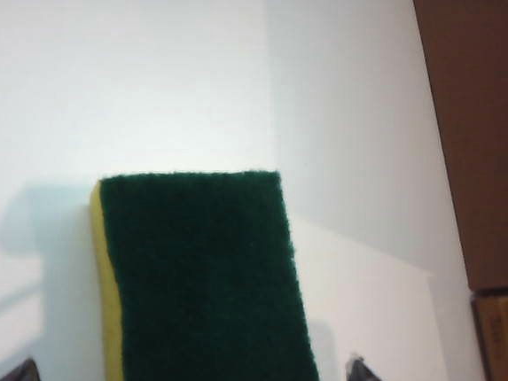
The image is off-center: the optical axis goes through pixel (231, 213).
Question: Relative to the point where the closed fingertips meet, find the position of the sponge along the camera axes x right, y down, z forward. Give the answer in centimetres.
Answer: (0.2, 0.5, 3.4)

